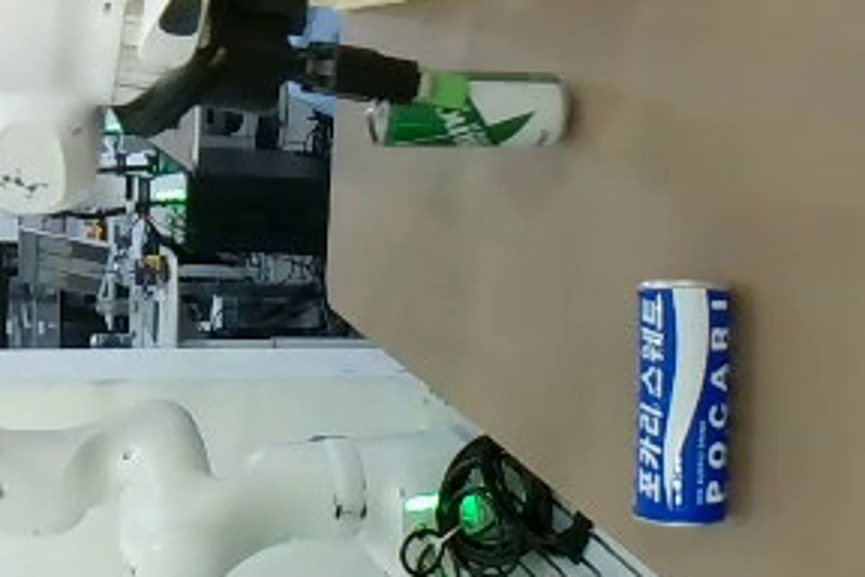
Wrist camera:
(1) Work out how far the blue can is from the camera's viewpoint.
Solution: 56.2 cm
